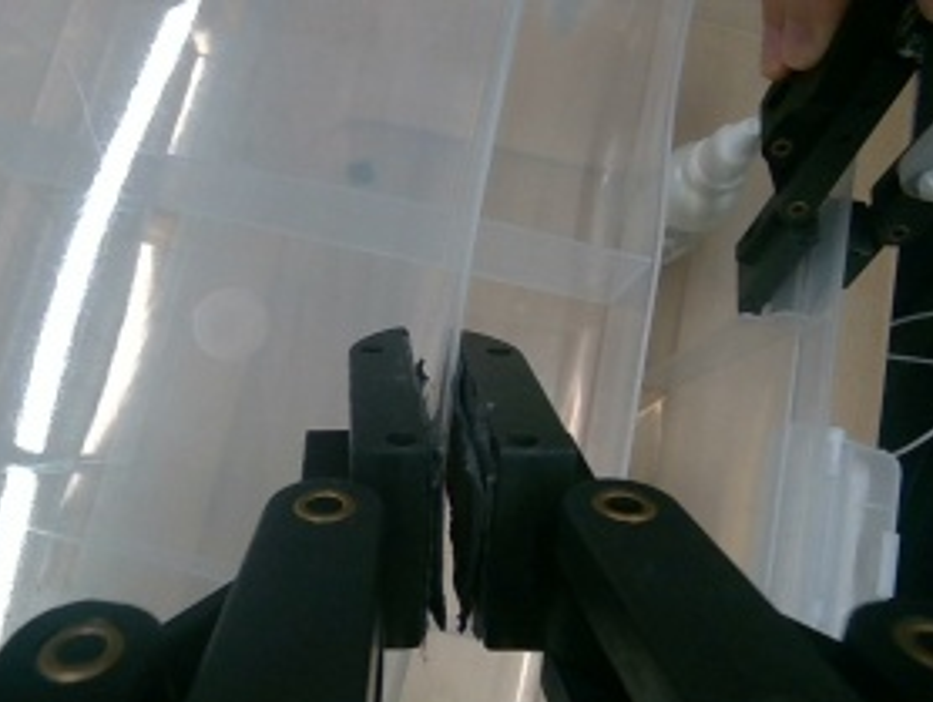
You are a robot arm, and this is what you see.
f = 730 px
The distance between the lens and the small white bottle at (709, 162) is 24.7 centimetres.
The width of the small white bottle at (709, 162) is 2.6 centimetres.
